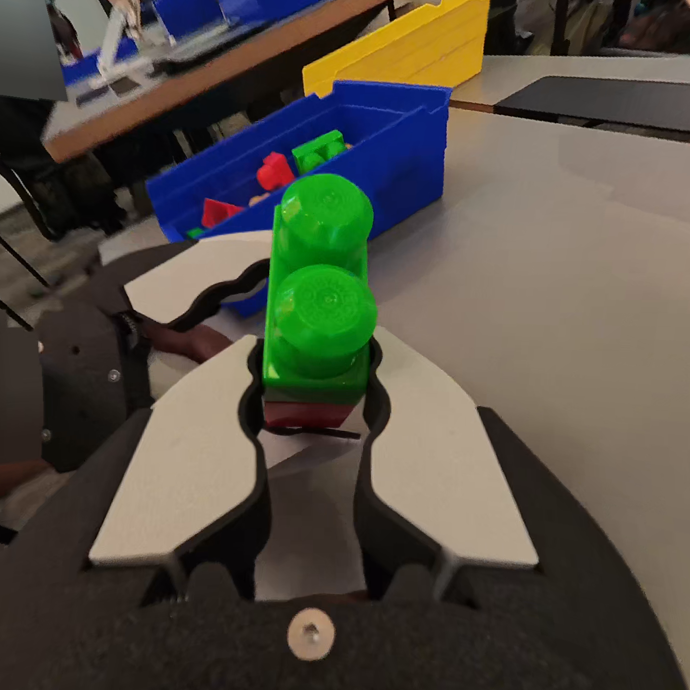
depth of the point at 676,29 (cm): 231.3
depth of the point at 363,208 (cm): 11.2
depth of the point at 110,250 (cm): 61.5
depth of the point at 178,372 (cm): 18.8
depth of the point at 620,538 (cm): 19.6
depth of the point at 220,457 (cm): 7.6
